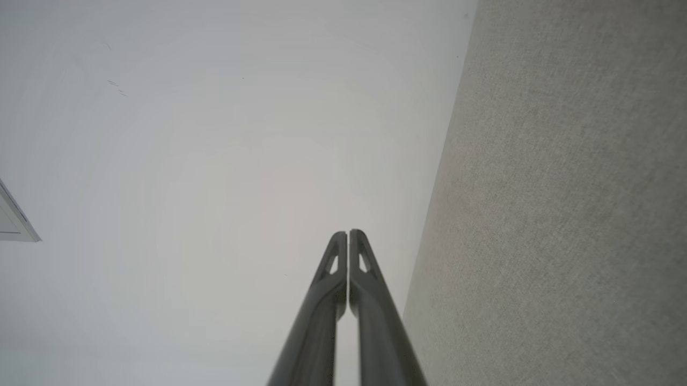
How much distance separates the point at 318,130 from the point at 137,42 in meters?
0.352

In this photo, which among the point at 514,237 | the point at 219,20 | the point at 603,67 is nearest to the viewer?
the point at 603,67

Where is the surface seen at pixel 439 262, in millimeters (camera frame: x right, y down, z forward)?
(136, 100, 371)

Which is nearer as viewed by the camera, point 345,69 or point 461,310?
point 461,310

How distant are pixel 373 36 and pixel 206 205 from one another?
47.2cm

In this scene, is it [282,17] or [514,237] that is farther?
[282,17]

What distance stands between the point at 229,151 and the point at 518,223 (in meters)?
0.497

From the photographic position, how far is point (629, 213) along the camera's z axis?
126 mm

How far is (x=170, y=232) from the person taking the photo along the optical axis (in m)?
0.584

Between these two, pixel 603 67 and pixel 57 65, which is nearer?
pixel 603 67

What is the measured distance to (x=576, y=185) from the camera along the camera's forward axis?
0.513ft

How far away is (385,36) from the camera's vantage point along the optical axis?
473 mm

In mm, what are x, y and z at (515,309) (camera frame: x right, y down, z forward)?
(136, 92, 205)

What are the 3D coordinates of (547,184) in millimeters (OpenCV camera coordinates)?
(140, -5, 179)

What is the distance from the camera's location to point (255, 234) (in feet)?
1.954

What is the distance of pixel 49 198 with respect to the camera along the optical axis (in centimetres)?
53.7

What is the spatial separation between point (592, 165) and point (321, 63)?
1.440ft

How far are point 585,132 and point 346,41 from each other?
1.375ft

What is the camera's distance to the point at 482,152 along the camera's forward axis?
0.877 ft

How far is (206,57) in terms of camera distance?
0.468 meters

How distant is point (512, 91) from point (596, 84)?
8.0 centimetres

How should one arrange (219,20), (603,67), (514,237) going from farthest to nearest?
(219,20) → (514,237) → (603,67)

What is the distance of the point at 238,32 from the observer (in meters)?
0.458
